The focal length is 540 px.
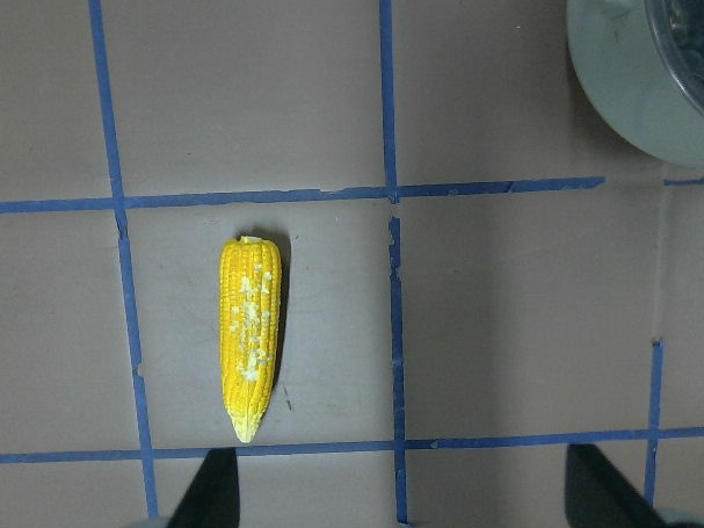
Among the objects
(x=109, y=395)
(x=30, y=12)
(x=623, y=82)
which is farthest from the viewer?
(x=109, y=395)

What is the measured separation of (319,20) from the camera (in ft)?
1.467

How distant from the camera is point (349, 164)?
467mm

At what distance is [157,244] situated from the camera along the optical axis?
18.90 inches

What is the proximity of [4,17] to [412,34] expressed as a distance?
339 millimetres

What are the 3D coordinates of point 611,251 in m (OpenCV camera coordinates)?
(0.232, -0.011, 0.479)

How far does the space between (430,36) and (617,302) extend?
0.287m

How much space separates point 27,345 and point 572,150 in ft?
1.706

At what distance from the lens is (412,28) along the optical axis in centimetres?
44.8

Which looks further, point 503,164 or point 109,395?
point 109,395

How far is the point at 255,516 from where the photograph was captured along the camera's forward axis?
525 mm

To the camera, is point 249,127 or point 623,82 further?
point 249,127

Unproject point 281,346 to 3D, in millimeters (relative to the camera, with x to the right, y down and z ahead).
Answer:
(-65, 76, 496)

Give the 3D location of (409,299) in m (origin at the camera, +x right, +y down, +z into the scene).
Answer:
(0.053, 0.033, 0.488)

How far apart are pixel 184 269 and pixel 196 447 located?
6.78 inches

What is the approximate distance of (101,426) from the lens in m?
0.510

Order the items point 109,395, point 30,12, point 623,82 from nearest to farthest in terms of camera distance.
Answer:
point 623,82 < point 30,12 < point 109,395

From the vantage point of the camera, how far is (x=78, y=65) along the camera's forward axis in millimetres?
454

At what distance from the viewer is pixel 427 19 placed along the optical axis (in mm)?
447

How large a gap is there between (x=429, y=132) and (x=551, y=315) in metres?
0.198

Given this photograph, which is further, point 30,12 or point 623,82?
point 30,12

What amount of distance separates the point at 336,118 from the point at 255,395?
247mm

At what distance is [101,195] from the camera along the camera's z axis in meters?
0.472
